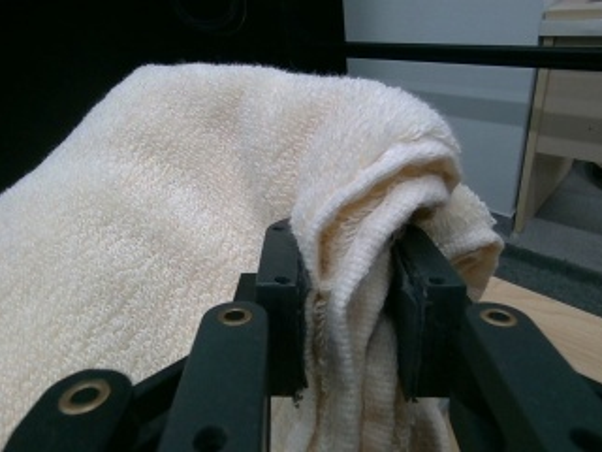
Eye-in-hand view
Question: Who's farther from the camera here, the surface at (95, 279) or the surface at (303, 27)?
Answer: the surface at (303, 27)

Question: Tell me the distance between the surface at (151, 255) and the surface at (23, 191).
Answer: around 1.7 inches

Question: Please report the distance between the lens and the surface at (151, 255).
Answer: around 3.8 inches

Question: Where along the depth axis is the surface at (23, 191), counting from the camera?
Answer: around 4.3 inches

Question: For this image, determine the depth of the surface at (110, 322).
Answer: around 3.5 inches

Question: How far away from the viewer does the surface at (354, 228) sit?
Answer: around 3.1 inches

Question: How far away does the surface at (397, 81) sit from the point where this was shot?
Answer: around 55.9 inches

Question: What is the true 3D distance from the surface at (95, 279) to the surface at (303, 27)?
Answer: around 52.2 inches

